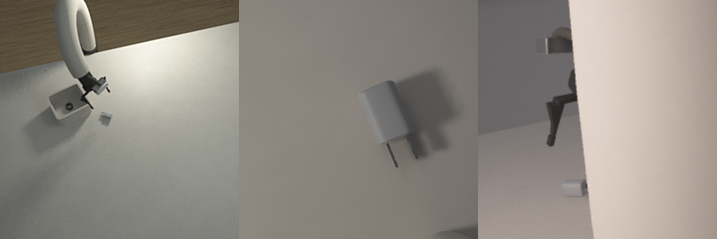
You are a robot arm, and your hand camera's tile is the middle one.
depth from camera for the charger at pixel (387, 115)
Approx. 19.7cm
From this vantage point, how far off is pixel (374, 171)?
Approx. 22.0cm
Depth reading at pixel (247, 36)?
Approx. 23.3cm
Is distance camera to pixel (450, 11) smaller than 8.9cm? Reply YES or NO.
NO
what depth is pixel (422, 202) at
Approx. 21.7cm
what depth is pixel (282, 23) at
Approx. 23.1cm
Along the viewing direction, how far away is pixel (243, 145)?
Approx. 22.9cm
